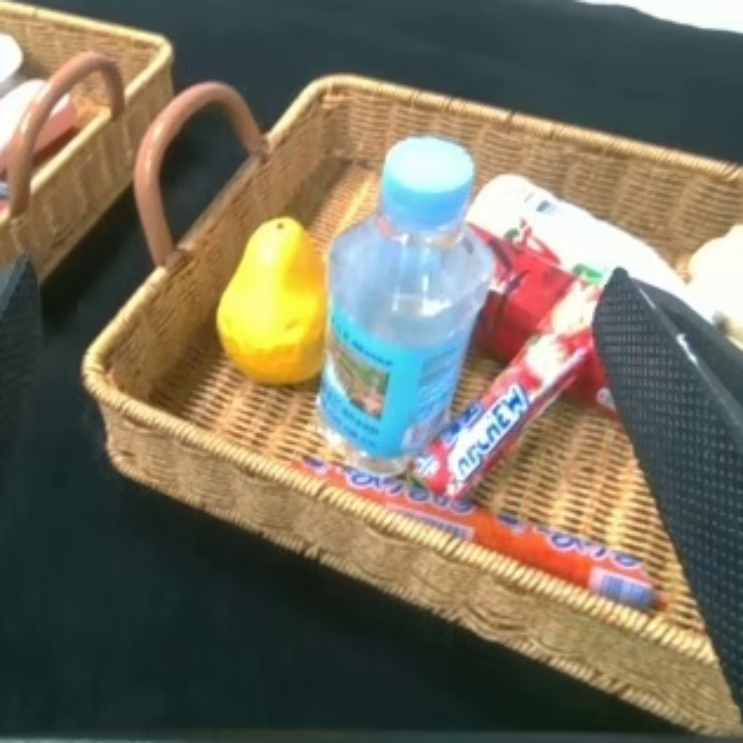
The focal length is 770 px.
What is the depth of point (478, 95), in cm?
62.7
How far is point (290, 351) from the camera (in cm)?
39.6
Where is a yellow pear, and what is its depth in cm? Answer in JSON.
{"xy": [273, 306], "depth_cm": 39.3}
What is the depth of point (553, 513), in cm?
37.6
